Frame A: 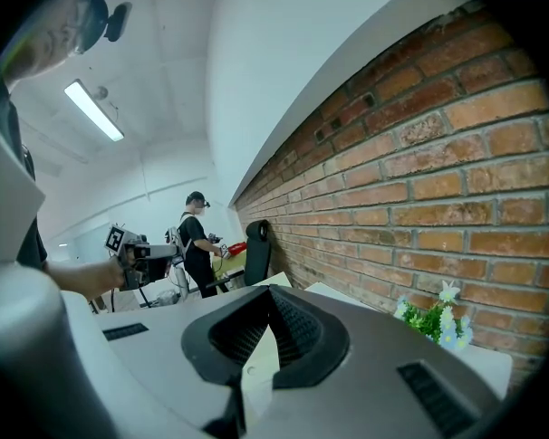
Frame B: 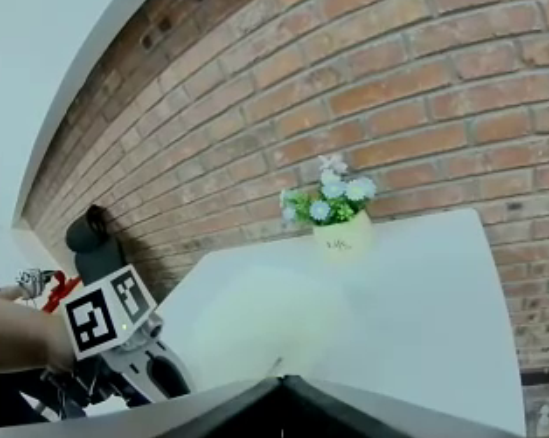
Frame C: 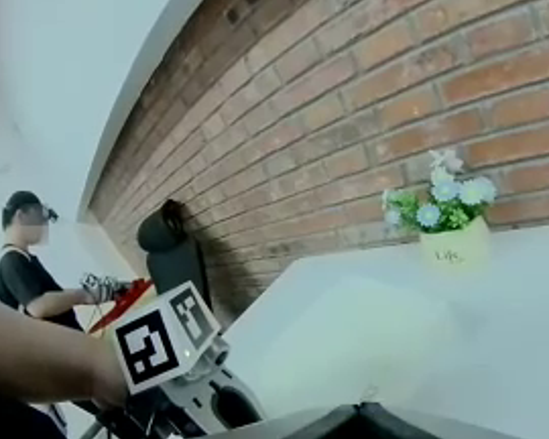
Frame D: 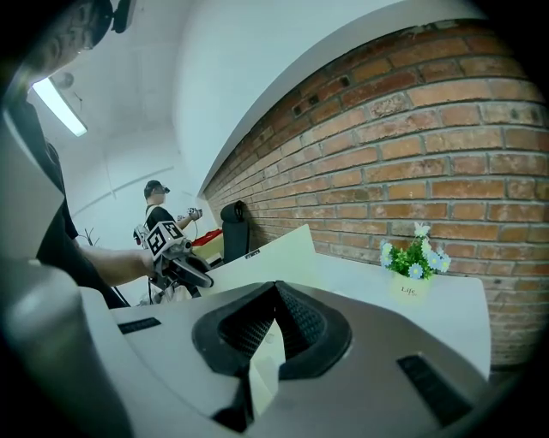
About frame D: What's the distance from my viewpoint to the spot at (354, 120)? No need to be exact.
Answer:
I'd estimate 1 foot.
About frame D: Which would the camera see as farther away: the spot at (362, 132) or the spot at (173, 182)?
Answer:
That's the spot at (173, 182).
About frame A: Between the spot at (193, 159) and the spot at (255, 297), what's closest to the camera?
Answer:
The spot at (255, 297) is the nearer one.
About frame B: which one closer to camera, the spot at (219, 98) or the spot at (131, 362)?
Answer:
The spot at (131, 362) is nearer.
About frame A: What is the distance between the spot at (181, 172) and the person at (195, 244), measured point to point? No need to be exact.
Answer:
roughly 6 feet
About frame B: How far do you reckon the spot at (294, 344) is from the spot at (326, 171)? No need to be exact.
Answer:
About 1 foot apart.
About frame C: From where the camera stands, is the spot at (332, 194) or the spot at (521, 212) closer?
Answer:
Pretty sure it's the spot at (521, 212).
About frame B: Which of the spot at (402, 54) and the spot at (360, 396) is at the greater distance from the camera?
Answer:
I think the spot at (402, 54).
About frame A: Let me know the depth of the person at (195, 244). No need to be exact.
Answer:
Depth: 4 feet.
